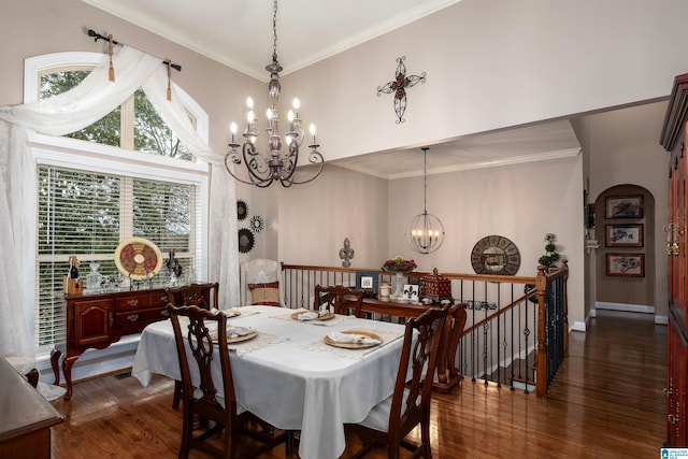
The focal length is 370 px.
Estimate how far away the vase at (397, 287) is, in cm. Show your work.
Opposite edges: (401, 272), (396, 299)
Physical size ≈ 29.2 cm
Apparent size = √((401 − 396)² + (299 − 272)²) = 27 px
Depth = focal length × physical size / apparent size = 370 × 29.2 / 27 = 400.1 cm
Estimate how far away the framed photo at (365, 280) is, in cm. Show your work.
Opposite edges: (355, 280), (378, 280)
Physical size ≈ 26.3 cm
Apparent size = 378 − 355 = 23 px
Depth = focal length × physical size / apparent size = 370 × 26.3 / 23 = 423.1 cm
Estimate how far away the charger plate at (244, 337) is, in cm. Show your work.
Opposite edges: (226, 340), (258, 334)
Physical size ≈ 19.1 cm
Apparent size = √((258 − 226)² + (340 − 334)²) = 33 px
Depth = focal length × physical size / apparent size = 370 × 19.1 / 33 = 214.2 cm
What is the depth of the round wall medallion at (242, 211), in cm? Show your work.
Opposite edges: (241, 199), (242, 221)
Physical size ≈ 29.1 cm
Apparent size = √((242 − 241)² + (221 − 199)²) = 22 px
Depth = focal length × physical size / apparent size = 370 × 29.1 / 22 = 489.4 cm
